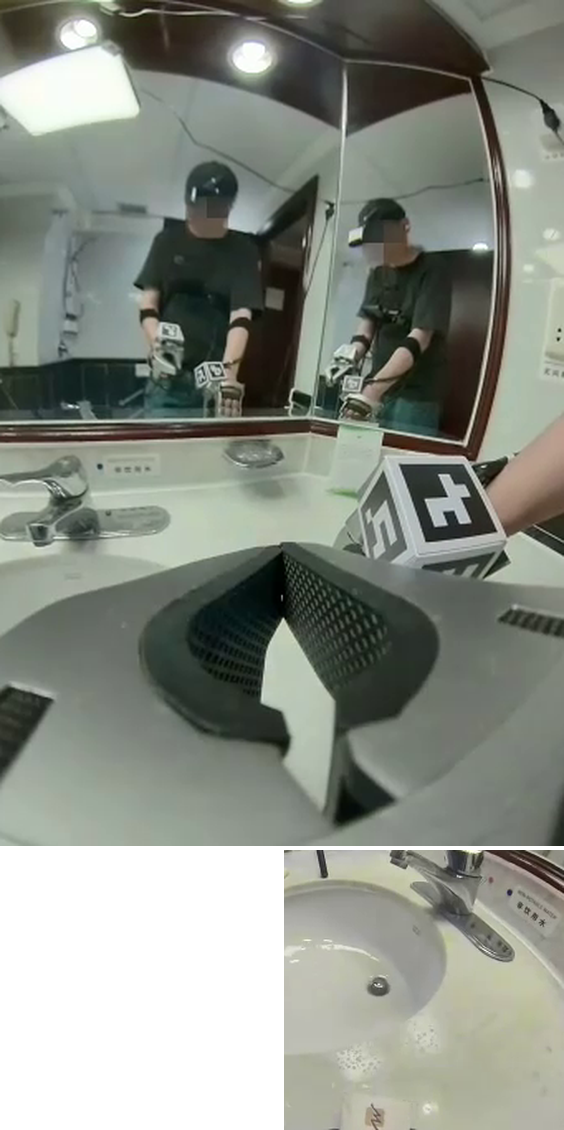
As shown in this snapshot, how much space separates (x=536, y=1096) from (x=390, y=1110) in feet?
0.44

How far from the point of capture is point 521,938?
0.34 meters

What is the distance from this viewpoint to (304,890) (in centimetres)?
35.4

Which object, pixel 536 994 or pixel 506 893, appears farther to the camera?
pixel 506 893

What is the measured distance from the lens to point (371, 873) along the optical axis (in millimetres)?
448

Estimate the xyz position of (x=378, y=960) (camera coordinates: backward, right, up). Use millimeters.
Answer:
(-411, -95, 67)

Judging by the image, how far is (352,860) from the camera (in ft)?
1.75

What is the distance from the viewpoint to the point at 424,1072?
0.13 m

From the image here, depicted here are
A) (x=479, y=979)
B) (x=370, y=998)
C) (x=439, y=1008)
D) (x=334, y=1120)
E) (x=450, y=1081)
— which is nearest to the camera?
(x=334, y=1120)

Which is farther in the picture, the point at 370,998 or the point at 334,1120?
the point at 370,998

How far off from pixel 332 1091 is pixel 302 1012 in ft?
0.76

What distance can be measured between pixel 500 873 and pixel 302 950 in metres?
0.41

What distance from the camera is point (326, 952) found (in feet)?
1.22

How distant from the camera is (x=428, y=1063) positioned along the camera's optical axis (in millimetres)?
140

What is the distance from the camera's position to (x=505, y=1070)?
0.15 metres

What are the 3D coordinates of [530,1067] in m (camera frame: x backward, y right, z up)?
(-0.164, 0.103, -0.067)

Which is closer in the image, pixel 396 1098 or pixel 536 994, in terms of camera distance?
pixel 396 1098

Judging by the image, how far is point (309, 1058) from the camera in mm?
114

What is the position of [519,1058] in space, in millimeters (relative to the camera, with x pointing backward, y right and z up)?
(-167, 91, -59)

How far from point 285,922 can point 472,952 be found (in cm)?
36.6

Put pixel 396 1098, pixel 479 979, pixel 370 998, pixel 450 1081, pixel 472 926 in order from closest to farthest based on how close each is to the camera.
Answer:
pixel 396 1098 → pixel 450 1081 → pixel 479 979 → pixel 472 926 → pixel 370 998

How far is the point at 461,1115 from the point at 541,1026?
147 millimetres

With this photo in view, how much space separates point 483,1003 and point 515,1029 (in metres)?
0.04
